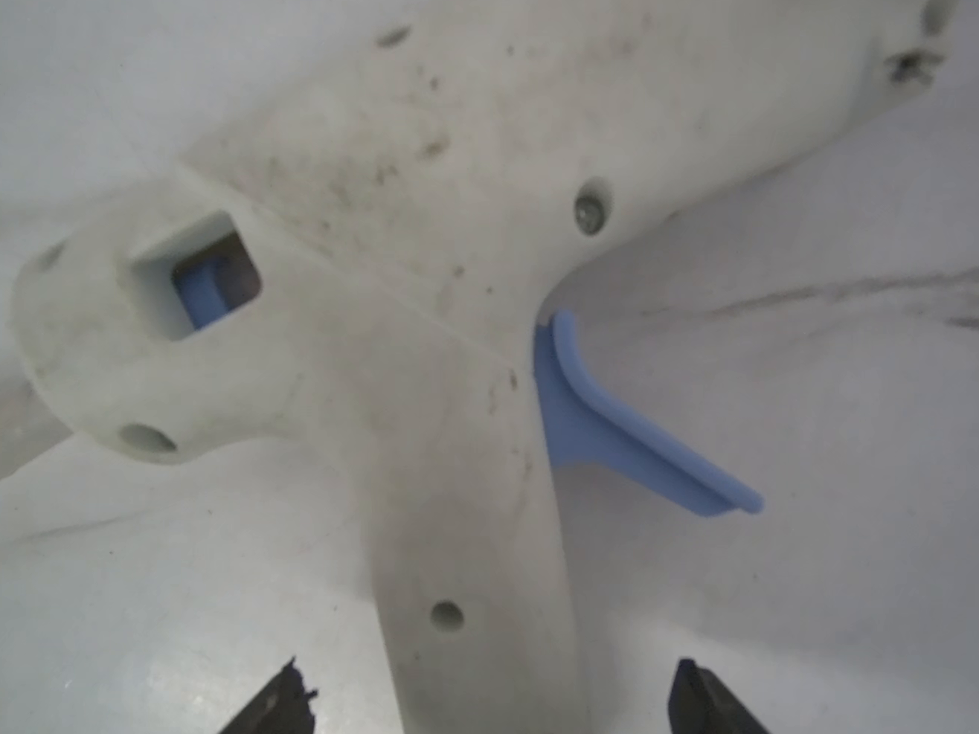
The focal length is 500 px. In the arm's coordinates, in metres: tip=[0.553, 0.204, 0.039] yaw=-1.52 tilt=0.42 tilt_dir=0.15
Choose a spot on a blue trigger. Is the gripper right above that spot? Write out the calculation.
Blue trigger: at (620, 428)
Spot straight below the gripper: (502, 650)
Offset right in the picture ≈ 0.020 m
Offset up in the picture ≈ 0.048 m
Picture right, in the arm's axes = (cos(yaw), sin(yaw)) = (cos(-1.52), sin(-1.52)) = (0.051, -0.999)
Picture up, in the arm's axes = (-sin(yaw), cos(yaw)) = (0.999, 0.051)
Move = offset right × picture right + offset up × picture up = 0.020 × (0.051, -0.999) + 0.048 × (0.999, 0.051) = (0.049, -0.018) m
Target = tip + move = (0.553, 0.204) + (0.049, -0.018) = (0.602, 0.186) m
Length of the move = √(0.049² + (-0.018)²) = 0.052 m
Lined up (within 0.02 m)? 0.052 ≥ 0.02, so no
